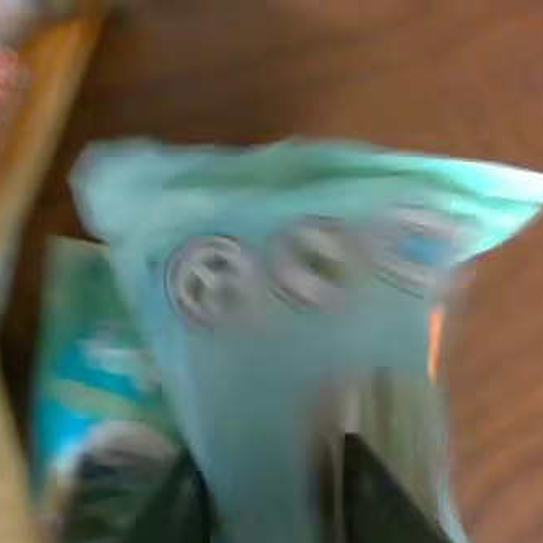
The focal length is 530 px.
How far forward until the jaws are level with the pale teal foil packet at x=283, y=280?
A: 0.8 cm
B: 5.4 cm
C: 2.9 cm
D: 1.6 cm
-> B: 5.4 cm
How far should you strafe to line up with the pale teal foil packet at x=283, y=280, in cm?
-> right by 0.5 cm
